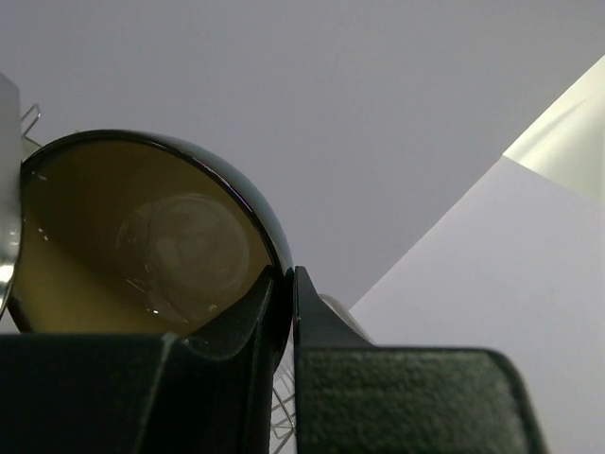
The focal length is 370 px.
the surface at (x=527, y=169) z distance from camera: 809 mm
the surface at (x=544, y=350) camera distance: 639 mm
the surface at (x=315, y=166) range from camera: 599 mm
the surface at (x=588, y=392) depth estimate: 585 mm
